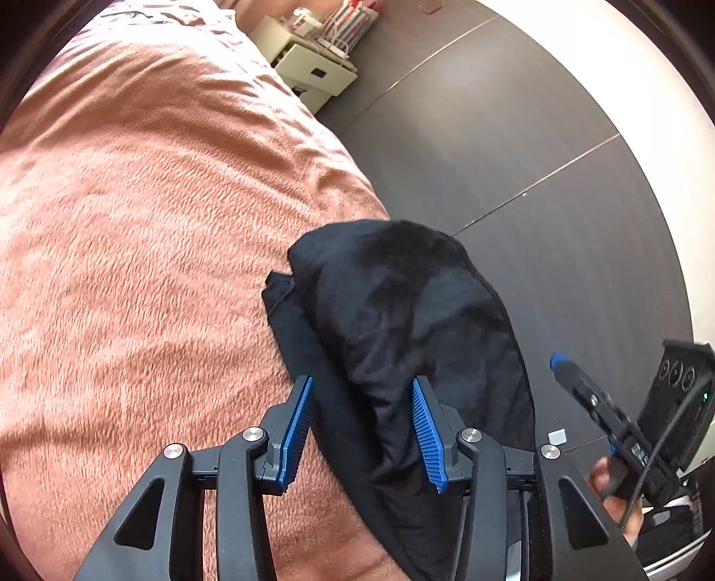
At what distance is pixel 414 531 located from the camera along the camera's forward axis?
4.18 inches

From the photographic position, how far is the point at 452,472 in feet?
0.220

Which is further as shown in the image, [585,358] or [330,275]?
[585,358]

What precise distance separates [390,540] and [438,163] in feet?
3.590

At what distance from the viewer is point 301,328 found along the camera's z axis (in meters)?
0.137

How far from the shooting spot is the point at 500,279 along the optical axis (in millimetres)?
925

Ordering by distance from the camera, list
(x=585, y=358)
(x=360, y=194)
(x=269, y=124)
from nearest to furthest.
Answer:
(x=269, y=124) < (x=360, y=194) < (x=585, y=358)

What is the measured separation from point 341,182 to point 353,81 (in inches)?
46.29

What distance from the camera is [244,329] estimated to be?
0.127 meters

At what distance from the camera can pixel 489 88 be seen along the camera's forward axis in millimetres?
696

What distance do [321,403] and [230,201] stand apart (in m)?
0.133

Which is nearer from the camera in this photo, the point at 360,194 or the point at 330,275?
the point at 330,275

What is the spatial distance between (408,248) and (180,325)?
128 millimetres

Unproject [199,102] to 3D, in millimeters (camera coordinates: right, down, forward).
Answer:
(-125, -162, 141)

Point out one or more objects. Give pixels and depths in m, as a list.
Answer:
- brown bedspread (134, 224): 0.102 m
- black pants (402, 322): 0.138 m

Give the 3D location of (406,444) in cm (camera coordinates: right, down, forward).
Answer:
(2.1, 6.1, 11.4)

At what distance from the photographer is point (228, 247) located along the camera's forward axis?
138 millimetres

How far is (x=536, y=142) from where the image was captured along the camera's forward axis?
0.686 metres
